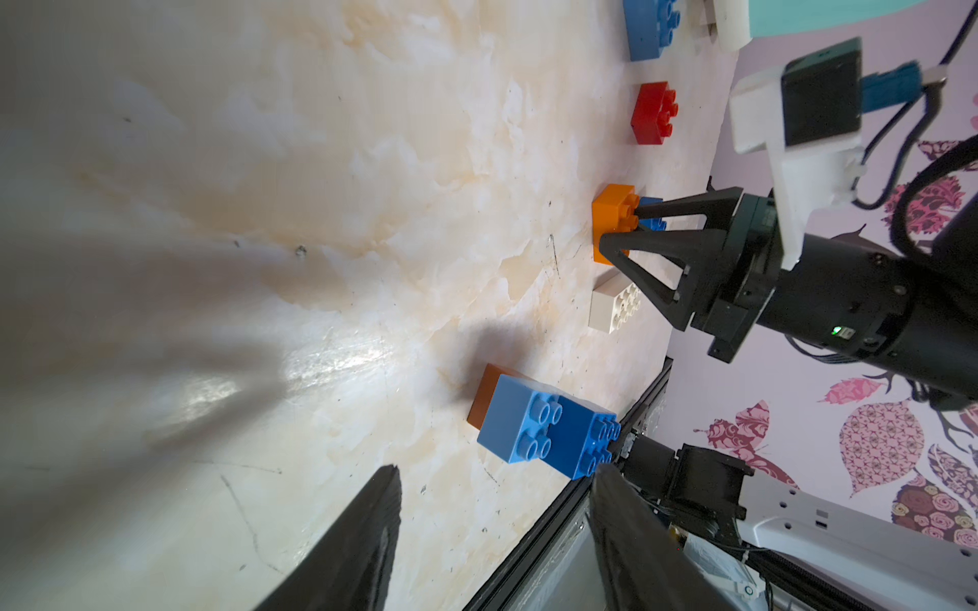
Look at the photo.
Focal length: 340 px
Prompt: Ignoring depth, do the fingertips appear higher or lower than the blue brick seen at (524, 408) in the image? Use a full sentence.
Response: The fingertips are lower in the image.

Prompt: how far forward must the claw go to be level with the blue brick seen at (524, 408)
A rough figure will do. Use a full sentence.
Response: The forward offset of the blue brick seen at (524, 408) from the gripper's fingertips along the approach axis is 5 centimeters.

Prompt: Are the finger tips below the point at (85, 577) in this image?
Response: No.

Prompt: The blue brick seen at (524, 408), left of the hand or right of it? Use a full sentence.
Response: To line up with the blue brick seen at (524, 408), the gripper must shift right.

